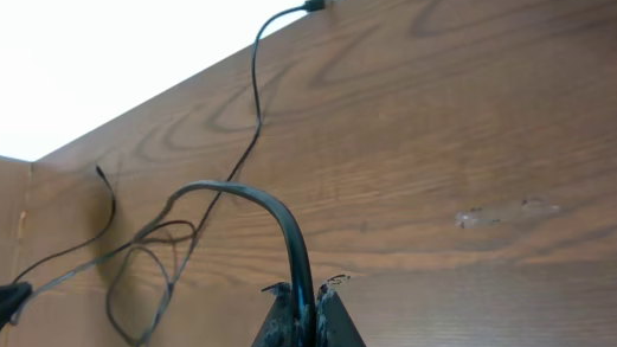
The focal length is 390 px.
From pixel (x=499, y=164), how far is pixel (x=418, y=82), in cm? 12.2
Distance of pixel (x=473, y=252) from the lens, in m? 0.349
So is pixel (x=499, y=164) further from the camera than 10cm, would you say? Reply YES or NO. YES
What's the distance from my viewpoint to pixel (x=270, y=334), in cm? 6.9
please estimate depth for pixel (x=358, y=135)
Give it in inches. 17.5
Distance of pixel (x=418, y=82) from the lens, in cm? 41.6
